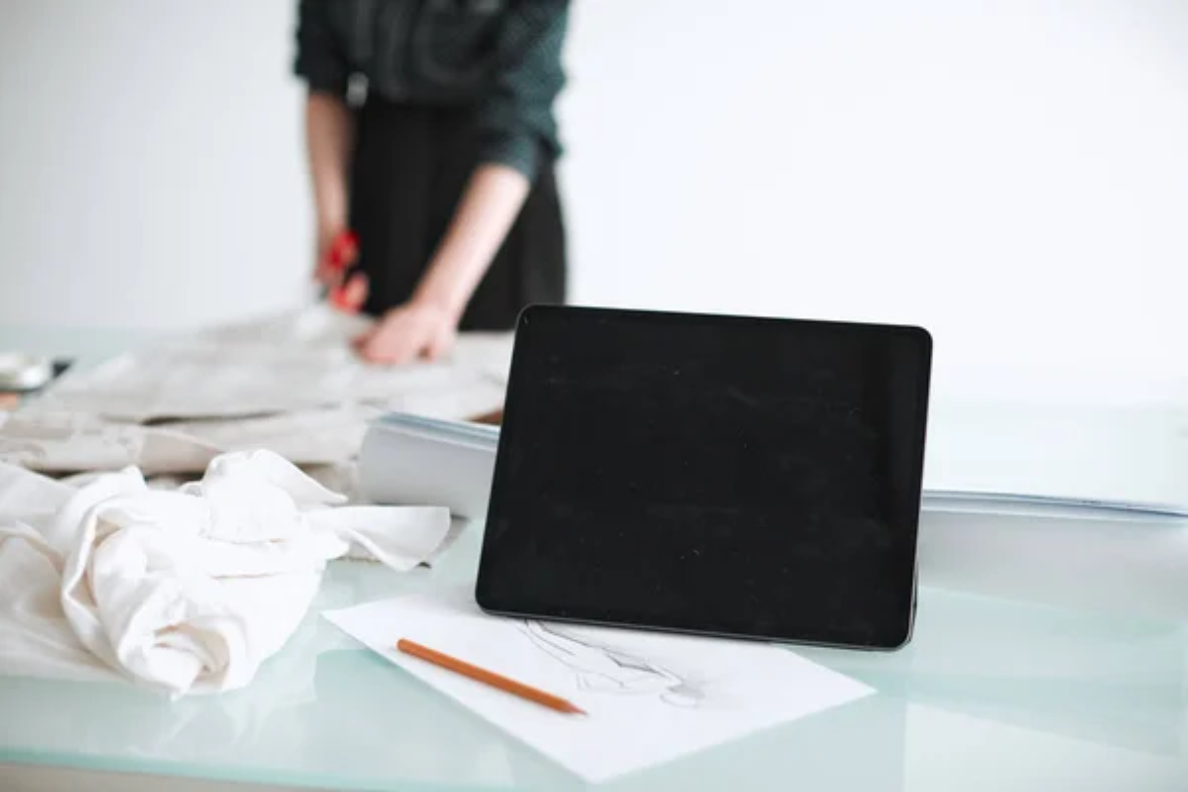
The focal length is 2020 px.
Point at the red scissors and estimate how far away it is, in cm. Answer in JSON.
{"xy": [341, 266], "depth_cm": 274.1}
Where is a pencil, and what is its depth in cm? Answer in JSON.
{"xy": [486, 676], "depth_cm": 123.7}
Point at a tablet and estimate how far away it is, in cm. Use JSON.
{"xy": [709, 474], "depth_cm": 136.1}
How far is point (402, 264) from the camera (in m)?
3.004
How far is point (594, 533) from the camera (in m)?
1.352
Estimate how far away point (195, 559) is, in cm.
130.2
